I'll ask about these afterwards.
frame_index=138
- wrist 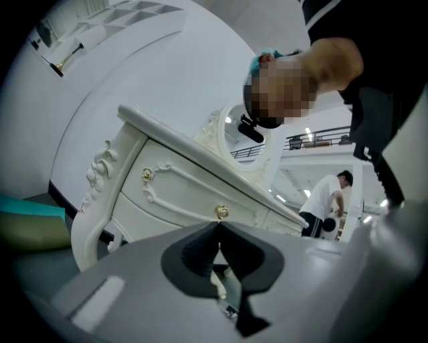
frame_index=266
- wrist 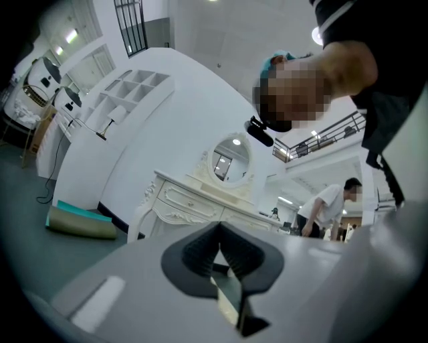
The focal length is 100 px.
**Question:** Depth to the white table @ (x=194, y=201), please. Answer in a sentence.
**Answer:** The camera is 22.4in from the white table @ (x=194, y=201).

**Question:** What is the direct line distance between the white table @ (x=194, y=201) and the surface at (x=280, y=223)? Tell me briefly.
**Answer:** Roughly 25.3in.

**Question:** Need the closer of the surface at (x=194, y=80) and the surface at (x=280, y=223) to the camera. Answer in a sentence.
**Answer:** I'd say the surface at (x=280, y=223).

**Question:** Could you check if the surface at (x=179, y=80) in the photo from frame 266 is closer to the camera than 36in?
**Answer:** nope

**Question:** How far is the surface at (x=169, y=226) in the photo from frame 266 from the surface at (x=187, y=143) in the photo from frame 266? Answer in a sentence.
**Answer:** They're about 34.7in apart.

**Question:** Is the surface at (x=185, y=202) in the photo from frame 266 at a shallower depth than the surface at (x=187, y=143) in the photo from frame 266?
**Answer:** yep

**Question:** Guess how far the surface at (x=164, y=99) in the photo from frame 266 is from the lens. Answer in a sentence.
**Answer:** It's 43.7in away.

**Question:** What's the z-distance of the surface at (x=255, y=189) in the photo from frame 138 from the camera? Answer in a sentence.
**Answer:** It's roughly 9.8in from the lens.

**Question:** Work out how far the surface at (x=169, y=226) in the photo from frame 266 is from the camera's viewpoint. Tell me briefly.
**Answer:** Close to 34.2in.

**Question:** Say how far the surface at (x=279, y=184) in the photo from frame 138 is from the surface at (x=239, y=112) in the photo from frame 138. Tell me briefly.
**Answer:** ~200.7in

